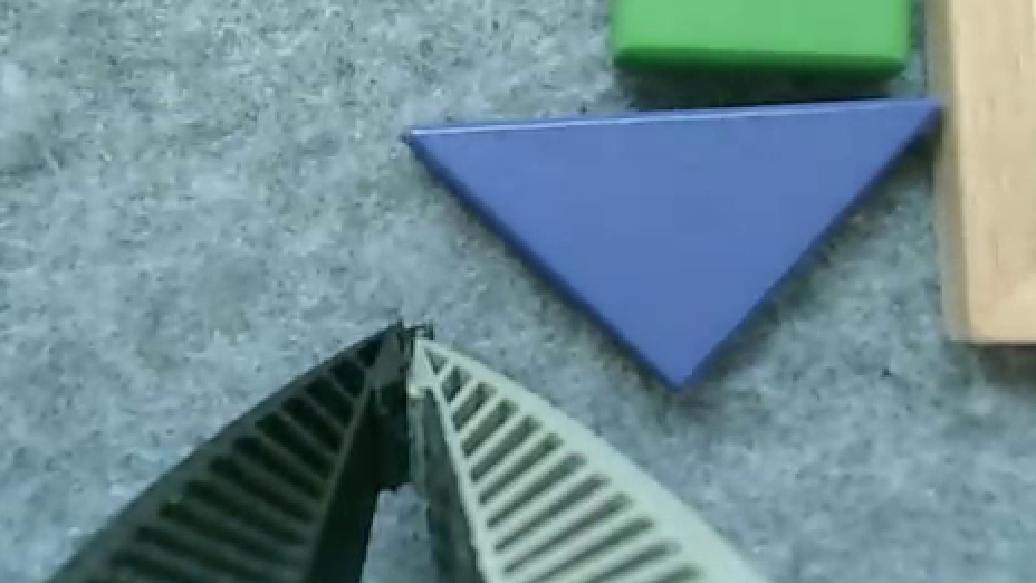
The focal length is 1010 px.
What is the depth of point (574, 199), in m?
0.118
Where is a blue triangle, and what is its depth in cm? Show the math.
Location: (684, 211)
Opposite edges: (670, 113), (686, 380)
Span in pixels = √((686 - 670)² + (380 - 113)²) = 267 px
True span ≈ 3.1 cm
Depth = focal length · true span / span in pixels = 1010 · 3.1 / 267 = 11.7 cm
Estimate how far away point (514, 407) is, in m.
0.106
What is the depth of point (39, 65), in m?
0.133
